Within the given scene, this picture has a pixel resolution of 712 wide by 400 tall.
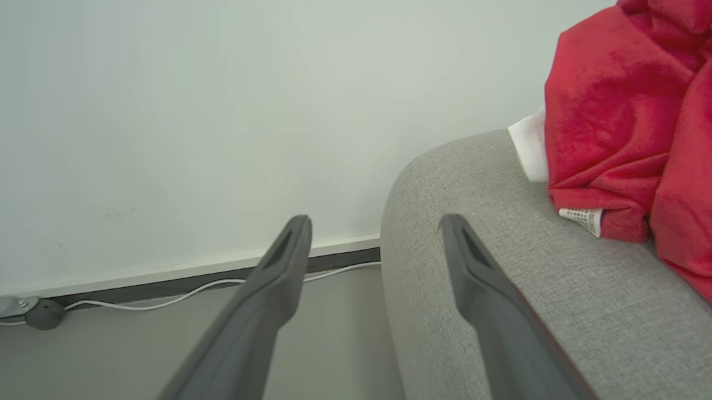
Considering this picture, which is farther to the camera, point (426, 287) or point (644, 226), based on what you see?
point (426, 287)

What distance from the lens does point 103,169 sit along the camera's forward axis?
0.470m

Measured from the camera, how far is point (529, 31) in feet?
1.350

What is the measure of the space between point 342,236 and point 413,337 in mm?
353

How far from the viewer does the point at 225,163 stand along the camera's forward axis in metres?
0.482

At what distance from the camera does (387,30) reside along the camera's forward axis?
1.311 feet

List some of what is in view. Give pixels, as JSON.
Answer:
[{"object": "seat", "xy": [540, 307]}]

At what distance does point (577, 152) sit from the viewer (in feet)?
0.589

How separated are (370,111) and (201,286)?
0.431 meters

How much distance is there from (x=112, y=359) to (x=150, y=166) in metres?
0.308

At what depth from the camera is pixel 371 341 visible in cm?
48.2

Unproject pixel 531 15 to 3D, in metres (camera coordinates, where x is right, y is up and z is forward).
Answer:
(0.219, 0.230, 0.402)

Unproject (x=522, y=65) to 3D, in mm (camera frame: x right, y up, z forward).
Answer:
(224, 181, 436)

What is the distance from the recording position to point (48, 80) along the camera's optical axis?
39.6 cm

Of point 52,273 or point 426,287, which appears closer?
point 426,287

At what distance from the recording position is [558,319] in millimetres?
156

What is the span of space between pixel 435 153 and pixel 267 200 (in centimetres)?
30.0

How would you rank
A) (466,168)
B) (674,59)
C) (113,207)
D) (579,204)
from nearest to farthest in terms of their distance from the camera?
(674,59)
(579,204)
(466,168)
(113,207)
